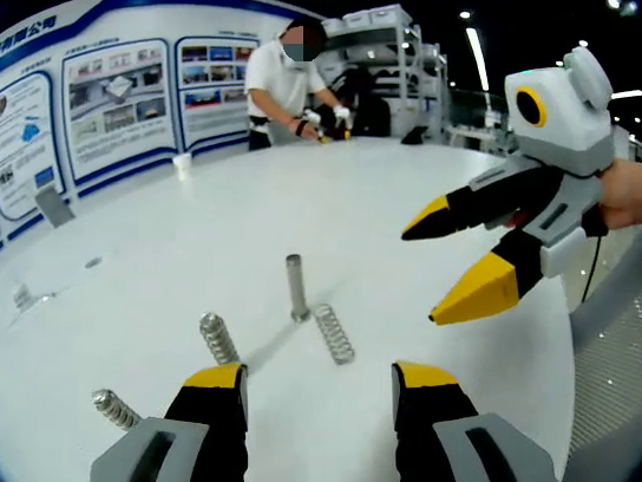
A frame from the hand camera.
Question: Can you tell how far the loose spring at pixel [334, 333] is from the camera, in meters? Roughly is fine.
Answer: 0.18 m.

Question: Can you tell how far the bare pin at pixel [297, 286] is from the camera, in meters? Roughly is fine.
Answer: 0.19 m.

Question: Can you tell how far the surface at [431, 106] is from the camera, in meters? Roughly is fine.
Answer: 2.91 m.

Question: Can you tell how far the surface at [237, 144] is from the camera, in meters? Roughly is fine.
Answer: 2.34 m.

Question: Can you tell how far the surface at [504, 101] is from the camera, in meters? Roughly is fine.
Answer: 3.37 m.

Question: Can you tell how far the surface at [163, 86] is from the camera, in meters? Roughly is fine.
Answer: 1.50 m.

